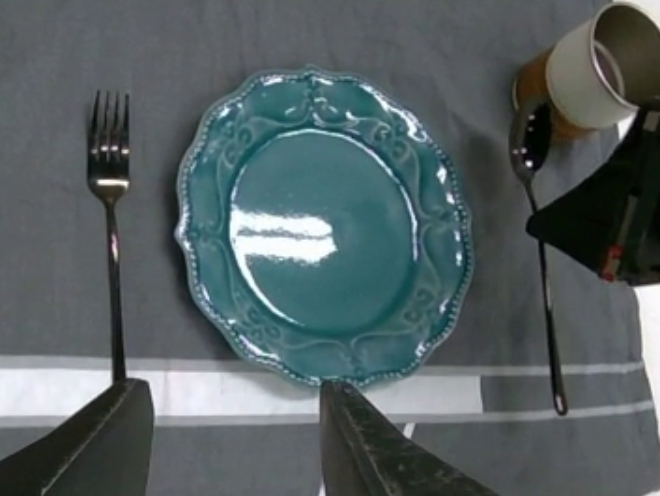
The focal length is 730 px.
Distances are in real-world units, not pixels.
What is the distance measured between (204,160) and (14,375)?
163 millimetres

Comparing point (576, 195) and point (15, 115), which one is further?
point (576, 195)

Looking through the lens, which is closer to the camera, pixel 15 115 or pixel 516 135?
pixel 15 115

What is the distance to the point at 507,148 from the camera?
556 mm

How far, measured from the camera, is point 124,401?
12.1 cm

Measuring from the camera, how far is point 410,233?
0.50 meters

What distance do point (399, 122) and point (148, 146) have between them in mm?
173

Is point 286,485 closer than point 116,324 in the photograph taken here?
No

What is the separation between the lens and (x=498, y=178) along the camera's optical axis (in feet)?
1.79

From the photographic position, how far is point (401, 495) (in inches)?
3.30

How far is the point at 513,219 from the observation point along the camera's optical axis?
1.787 ft

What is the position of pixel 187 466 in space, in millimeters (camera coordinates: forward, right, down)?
(400, -81, 124)

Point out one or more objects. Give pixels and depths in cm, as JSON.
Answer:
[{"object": "plate", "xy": [328, 223], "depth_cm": 47.2}, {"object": "fork", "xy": [111, 229], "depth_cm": 40.6}]

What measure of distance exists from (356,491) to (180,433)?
328mm

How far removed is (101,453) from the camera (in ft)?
0.33

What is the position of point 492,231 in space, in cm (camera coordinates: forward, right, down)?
(53.4, 11.4, -1.1)

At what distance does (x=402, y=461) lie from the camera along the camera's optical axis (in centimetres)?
9.6

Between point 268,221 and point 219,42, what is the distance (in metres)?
0.12
